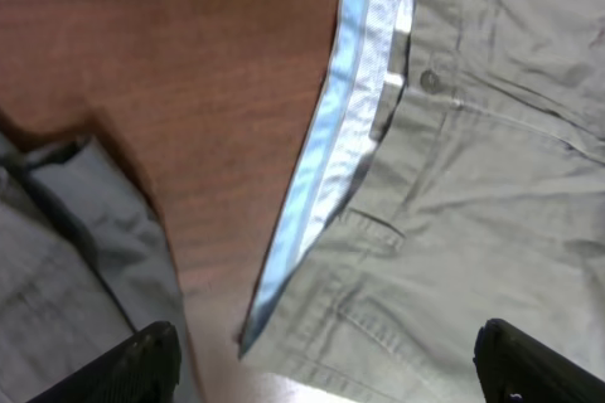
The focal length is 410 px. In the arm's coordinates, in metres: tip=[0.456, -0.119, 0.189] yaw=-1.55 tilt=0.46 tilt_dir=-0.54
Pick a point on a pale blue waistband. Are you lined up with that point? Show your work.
Pale blue waistband: pixel (327, 159)
Going straight down, the gripper lands at: (257, 225)
Error right in the picture ≈ 0.049 m
Error up in the picture ≈ 0.046 m
Picture right, in the arm's axes = (cos(yaw), sin(yaw)) = (cos(-1.55), sin(-1.55)) = (0.021, -1.000)
Picture up, in the arm's axes = (-sin(yaw), cos(yaw)) = (1.000, 0.021)
Move = error right * picture right + error up * picture up = 0.049 * (0.021, -1.000) + 0.046 * (1.000, 0.021) = (0.047, -0.048) m
New position = tip + move = (0.456, -0.119) + (0.047, -0.048) = (0.503, -0.167) m
Length of the move = sqrt(0.047^2 + (-0.048)^2) = 0.067 m
Lined up (within 0.02 m)? 0.067 >= 0.02, so no
